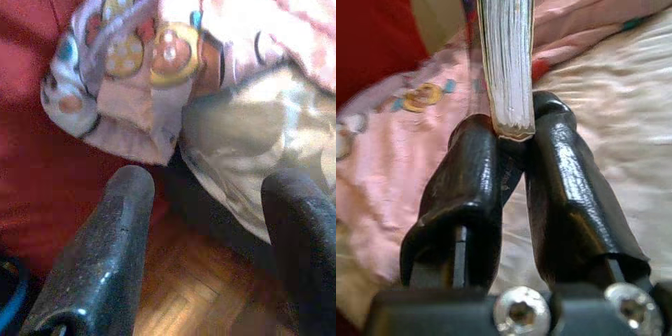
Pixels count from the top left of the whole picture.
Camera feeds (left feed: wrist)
closer: the surface at (87, 83) or the wooden floor at (194, 294): the surface at (87, 83)
the surface at (73, 118) distance from viewpoint: 39.8 cm
camera-to-surface at (145, 196) distance: 8.4 cm
camera-to-surface at (205, 26) distance: 30.4 cm
the surface at (191, 186) → the surface at (205, 26) length: 27.2 cm
range to the surface at (191, 186): 50.1 cm
